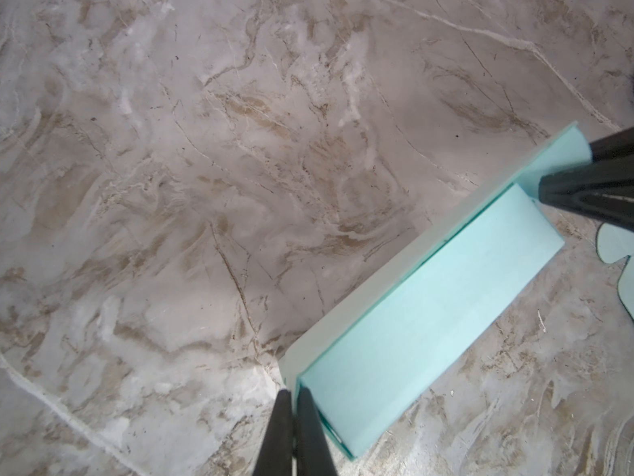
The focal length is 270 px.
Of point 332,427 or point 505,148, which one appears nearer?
point 332,427

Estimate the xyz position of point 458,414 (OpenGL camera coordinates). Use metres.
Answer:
(0.115, -0.135, -0.229)

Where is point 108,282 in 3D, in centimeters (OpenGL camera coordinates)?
(-15.5, -3.1, -18.8)

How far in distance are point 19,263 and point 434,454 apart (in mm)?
341

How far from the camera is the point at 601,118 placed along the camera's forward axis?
34.4 centimetres

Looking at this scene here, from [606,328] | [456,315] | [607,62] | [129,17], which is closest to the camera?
[456,315]

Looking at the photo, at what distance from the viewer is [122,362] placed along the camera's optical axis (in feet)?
0.587

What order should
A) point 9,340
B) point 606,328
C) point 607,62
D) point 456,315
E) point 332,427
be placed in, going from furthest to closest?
point 607,62 > point 606,328 > point 9,340 > point 456,315 > point 332,427

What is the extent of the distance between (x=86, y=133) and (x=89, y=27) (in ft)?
0.312

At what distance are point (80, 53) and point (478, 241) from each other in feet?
1.066

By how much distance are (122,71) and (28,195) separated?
0.120 m

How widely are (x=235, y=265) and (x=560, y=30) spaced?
1.490 ft

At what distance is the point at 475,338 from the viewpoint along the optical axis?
12.9cm

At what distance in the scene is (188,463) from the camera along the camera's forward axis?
0.575 feet

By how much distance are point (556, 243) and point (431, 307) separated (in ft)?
0.245

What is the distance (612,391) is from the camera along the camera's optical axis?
0.875ft

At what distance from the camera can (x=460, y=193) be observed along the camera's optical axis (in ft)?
0.911

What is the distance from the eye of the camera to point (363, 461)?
204mm

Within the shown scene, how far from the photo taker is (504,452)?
0.231 metres

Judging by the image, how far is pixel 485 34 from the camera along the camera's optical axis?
1.096ft

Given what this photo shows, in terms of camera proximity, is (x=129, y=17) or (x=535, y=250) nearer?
(x=535, y=250)

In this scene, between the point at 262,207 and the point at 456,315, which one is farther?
the point at 262,207

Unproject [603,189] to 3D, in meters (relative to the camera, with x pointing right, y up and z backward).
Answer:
(0.121, 0.019, -0.129)
